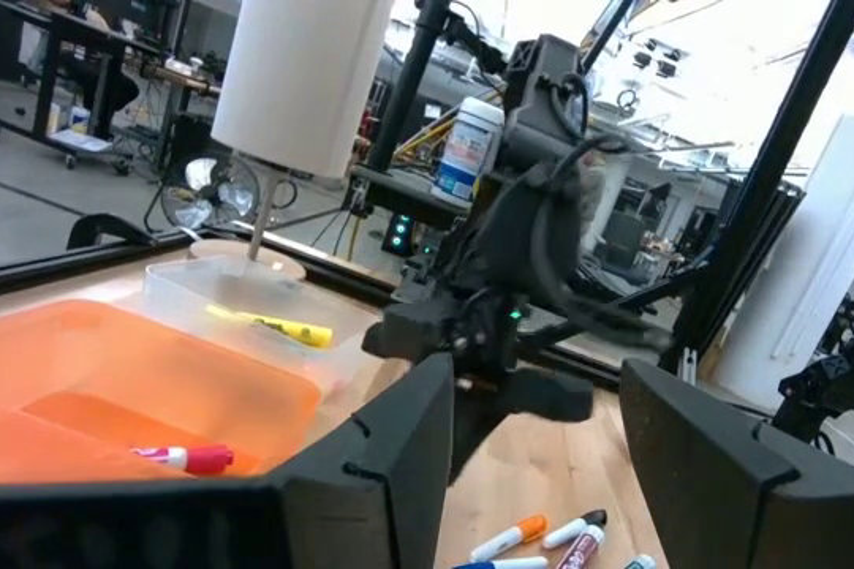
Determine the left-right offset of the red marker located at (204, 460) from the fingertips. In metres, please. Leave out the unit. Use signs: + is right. -0.20
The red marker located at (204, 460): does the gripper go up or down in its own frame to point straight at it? down
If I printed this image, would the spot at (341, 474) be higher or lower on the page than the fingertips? lower
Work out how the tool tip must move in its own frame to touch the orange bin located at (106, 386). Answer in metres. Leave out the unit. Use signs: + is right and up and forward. (-0.29, -0.13, 0.22)
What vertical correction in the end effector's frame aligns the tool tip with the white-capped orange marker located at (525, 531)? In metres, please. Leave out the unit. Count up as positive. -0.22
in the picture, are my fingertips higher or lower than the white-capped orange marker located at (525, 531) higher
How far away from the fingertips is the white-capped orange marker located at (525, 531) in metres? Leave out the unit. 0.28
